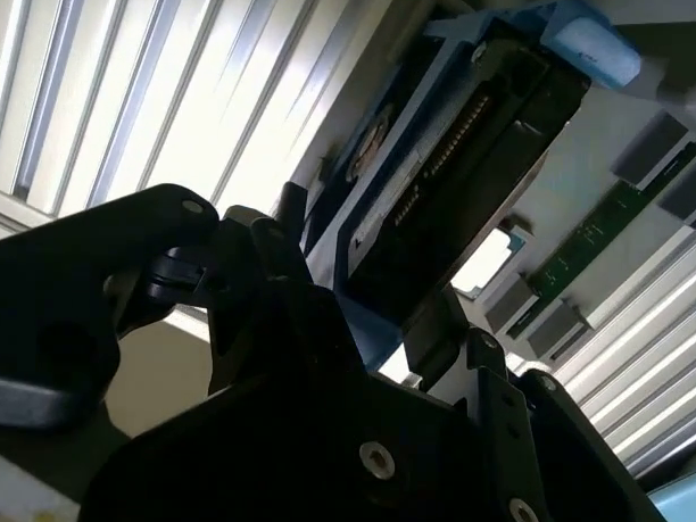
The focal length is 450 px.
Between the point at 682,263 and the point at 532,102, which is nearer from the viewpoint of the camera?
the point at 532,102

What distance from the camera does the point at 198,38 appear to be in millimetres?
222

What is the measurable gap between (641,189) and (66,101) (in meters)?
0.303

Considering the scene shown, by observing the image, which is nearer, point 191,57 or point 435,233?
point 435,233

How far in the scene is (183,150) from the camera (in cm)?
24.9

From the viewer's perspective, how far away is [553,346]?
27.1 centimetres

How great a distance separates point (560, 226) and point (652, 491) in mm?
241

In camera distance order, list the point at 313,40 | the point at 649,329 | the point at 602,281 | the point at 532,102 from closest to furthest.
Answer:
the point at 532,102
the point at 313,40
the point at 602,281
the point at 649,329

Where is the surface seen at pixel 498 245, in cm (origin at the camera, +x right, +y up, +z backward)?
(8.3, 0.9, -24.9)

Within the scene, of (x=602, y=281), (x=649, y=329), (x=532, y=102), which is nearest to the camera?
(x=532, y=102)

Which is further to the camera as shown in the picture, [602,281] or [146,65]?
[602,281]

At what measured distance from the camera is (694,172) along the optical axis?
0.238 m

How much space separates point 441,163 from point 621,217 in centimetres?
18.3

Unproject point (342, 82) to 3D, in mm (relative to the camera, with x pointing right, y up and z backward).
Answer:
(-3, 92, -230)

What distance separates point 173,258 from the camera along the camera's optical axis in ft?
0.319

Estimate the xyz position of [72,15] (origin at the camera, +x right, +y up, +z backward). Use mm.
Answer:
(-136, 121, -219)

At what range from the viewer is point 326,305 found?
9.5 centimetres

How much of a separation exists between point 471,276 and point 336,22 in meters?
0.152

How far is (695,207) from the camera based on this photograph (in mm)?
231

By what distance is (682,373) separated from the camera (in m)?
0.318

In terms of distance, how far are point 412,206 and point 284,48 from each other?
0.527 feet

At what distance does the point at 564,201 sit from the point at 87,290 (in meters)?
0.245

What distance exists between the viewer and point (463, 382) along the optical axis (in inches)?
4.14
